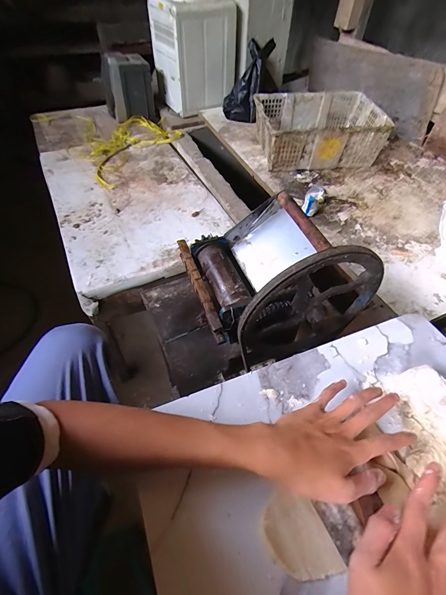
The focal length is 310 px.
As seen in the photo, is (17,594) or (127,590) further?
(127,590)

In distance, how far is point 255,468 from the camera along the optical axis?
0.29 meters

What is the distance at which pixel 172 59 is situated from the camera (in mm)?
1475

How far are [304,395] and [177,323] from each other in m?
0.41

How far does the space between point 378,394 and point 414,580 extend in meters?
0.17

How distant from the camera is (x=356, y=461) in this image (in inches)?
12.64

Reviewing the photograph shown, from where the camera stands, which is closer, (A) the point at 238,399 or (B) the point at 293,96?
(A) the point at 238,399

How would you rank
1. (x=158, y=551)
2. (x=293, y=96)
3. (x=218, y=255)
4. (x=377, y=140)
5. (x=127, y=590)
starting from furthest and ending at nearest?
(x=293, y=96), (x=377, y=140), (x=127, y=590), (x=218, y=255), (x=158, y=551)

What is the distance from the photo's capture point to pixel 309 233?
500 millimetres

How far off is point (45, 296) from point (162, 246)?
0.95 m

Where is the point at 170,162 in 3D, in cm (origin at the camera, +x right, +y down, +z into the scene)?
(-22.9, -59.0, 134.7)

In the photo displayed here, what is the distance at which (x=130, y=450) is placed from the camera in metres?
0.30

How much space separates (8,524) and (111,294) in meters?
0.59

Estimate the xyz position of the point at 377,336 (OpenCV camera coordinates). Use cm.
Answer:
(24.4, 6.1, 48.5)

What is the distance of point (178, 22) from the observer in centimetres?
134.2

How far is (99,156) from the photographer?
1.34 meters

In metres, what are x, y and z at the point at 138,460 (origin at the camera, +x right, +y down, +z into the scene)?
(-0.082, 0.158, 0.299)

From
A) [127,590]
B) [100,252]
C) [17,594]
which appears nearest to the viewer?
[17,594]

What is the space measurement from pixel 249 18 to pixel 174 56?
1.253ft

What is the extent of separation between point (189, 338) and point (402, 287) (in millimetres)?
582

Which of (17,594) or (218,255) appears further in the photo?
(218,255)

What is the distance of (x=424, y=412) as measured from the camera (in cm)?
37.9

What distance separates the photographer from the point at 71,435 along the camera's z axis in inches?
11.69
